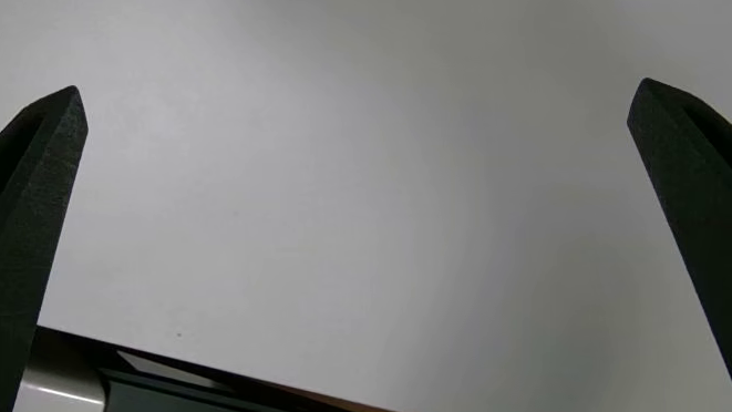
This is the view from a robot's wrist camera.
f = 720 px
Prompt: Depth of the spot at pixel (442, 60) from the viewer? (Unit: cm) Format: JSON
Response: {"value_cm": 27.1}

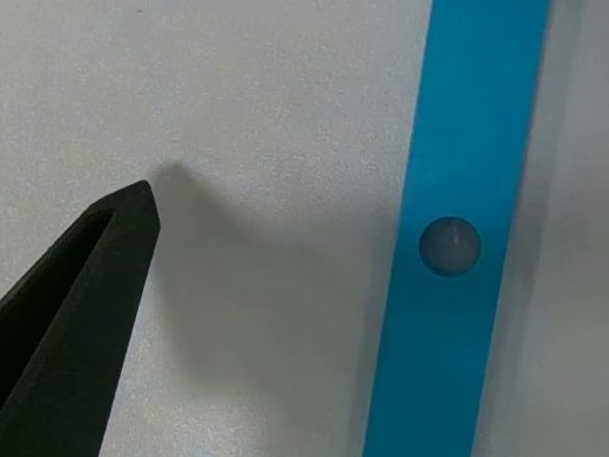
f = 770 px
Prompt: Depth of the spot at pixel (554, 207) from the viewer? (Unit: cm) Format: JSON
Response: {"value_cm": 12.7}

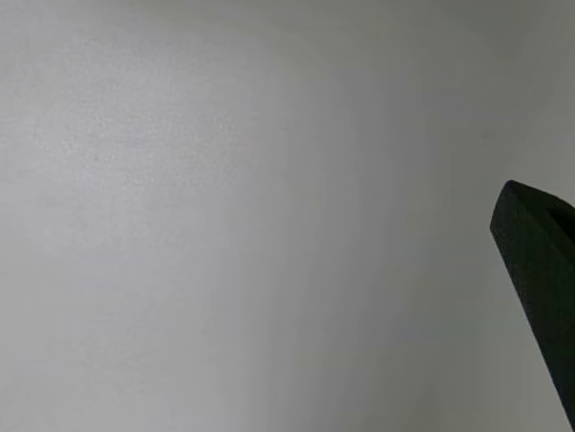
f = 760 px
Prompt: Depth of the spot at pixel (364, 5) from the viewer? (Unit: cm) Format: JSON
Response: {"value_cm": 23.7}

